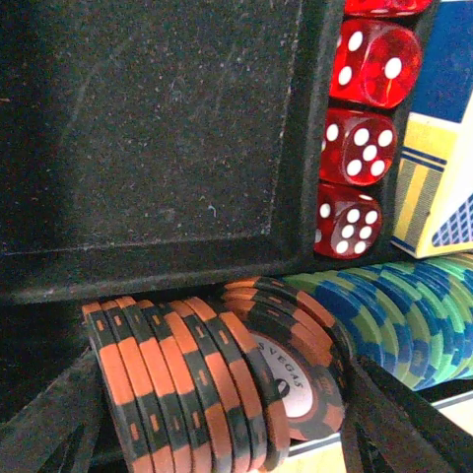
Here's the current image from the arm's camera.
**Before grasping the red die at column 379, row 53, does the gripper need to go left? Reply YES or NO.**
NO.

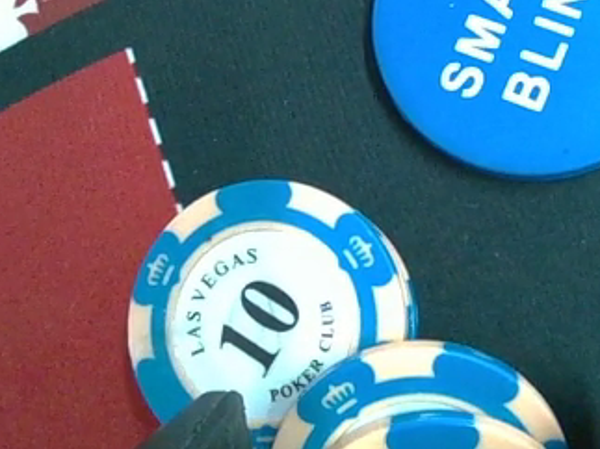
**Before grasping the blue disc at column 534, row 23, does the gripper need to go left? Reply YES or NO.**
NO.

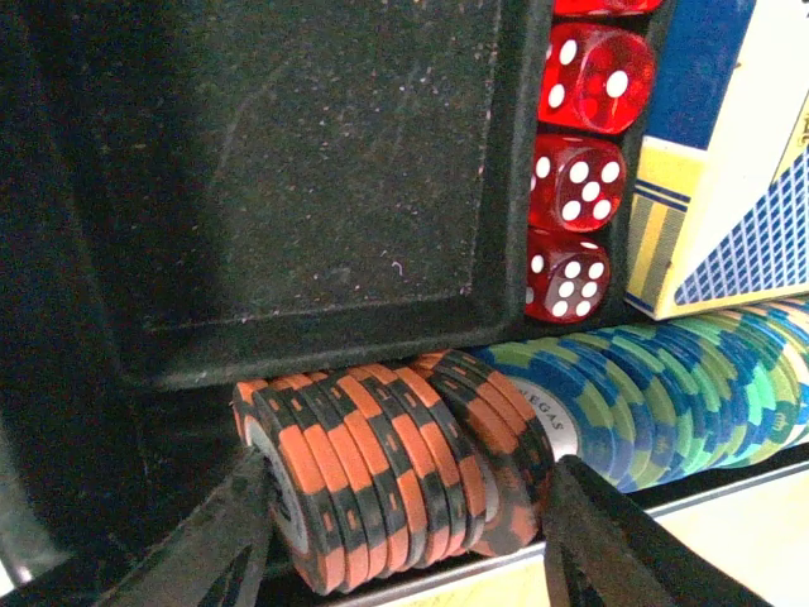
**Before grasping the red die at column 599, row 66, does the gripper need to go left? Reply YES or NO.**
NO.

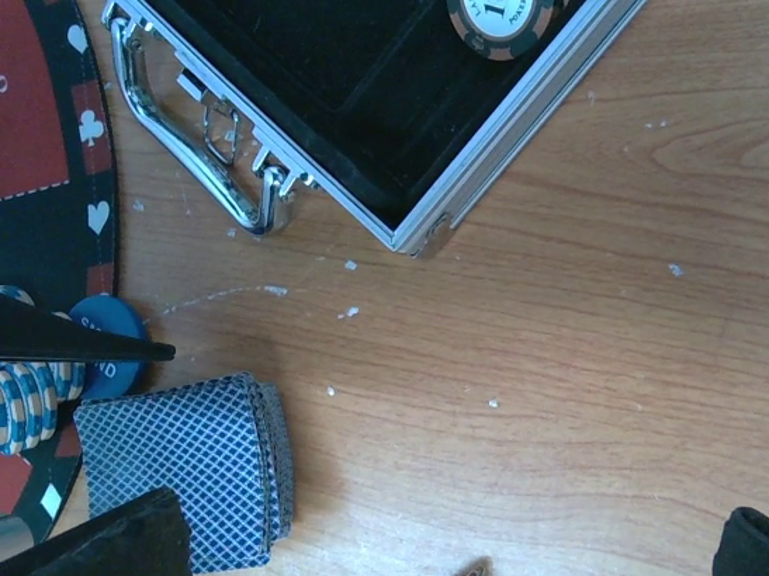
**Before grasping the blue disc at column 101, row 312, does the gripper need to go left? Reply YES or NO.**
YES.

